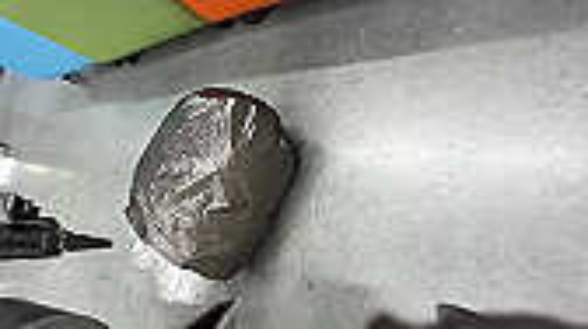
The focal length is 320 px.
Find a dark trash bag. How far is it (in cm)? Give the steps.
Pixel: (215, 169)
Opposite edges: (172, 257), (251, 98)
Apparent size = √((251 - 172)² + (257 - 98)²) = 178 px
Real size ≈ 30.0 cm
Distance from the camera = focal length · real size / apparent size = 320 · 30.0 / 178 = 53.9 cm
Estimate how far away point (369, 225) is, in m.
0.539
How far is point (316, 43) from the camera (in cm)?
70.5
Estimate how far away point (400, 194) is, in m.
0.524
